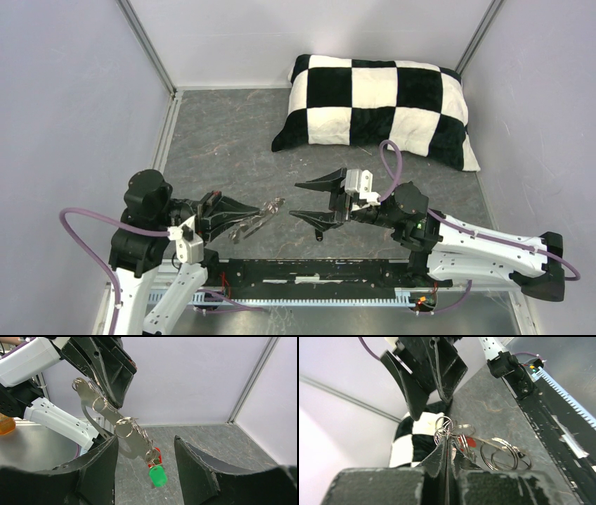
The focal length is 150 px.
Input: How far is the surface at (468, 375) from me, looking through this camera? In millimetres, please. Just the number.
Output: 878
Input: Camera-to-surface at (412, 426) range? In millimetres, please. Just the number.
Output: 766
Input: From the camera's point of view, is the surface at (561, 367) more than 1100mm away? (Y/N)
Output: N.
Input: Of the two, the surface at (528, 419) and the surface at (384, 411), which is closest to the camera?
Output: surface at (528, 419)
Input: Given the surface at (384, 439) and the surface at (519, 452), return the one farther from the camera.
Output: surface at (384, 439)
